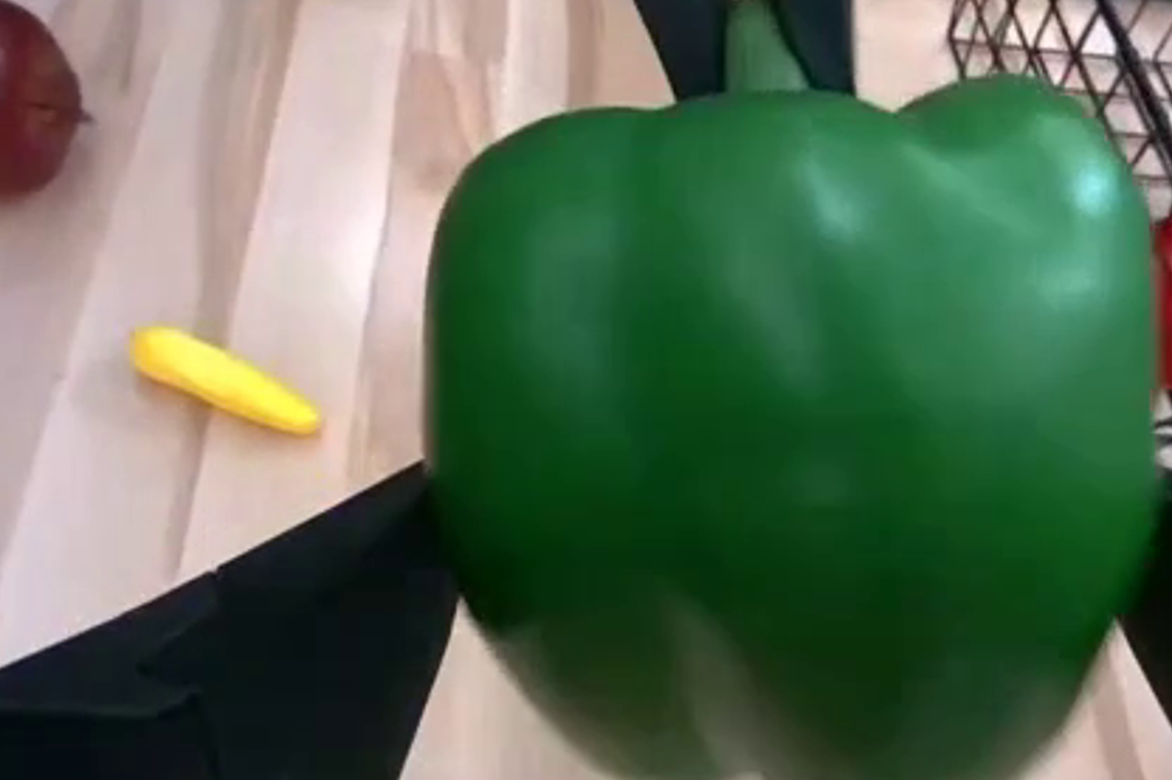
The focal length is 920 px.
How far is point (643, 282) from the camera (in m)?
0.07
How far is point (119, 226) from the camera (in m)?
0.32
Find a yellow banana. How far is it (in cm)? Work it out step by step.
Location: (178, 359)
Opposite edges: (134, 339), (318, 423)
Span in pixels = √((318 - 134)² + (423 - 339)²) = 202 px
Actual span ≈ 6.2 cm
Depth = focal length × actual span / span in pixels = 920 × 6.2 / 202 = 28.2 cm
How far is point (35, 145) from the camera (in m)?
0.30
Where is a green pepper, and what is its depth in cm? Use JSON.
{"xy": [793, 294], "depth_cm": 7.2}
